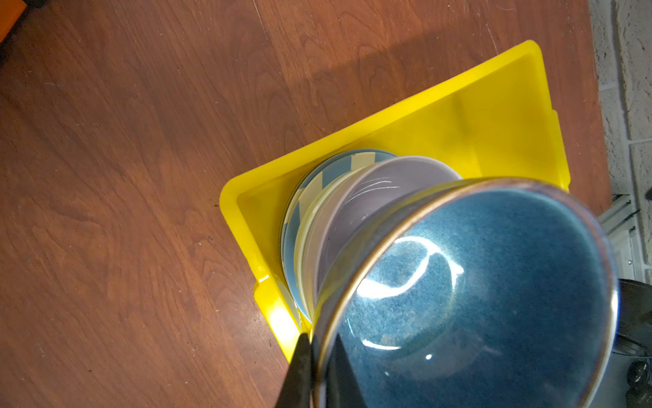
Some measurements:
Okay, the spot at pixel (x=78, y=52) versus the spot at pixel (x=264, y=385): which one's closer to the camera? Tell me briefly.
Should be the spot at pixel (x=78, y=52).
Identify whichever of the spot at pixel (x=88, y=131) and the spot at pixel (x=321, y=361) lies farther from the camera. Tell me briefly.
Probably the spot at pixel (x=88, y=131).
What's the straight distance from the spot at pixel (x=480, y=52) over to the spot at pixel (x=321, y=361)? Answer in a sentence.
I'd say 46.6 cm.
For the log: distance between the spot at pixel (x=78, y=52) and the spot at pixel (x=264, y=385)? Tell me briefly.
Close to 38.0 cm.
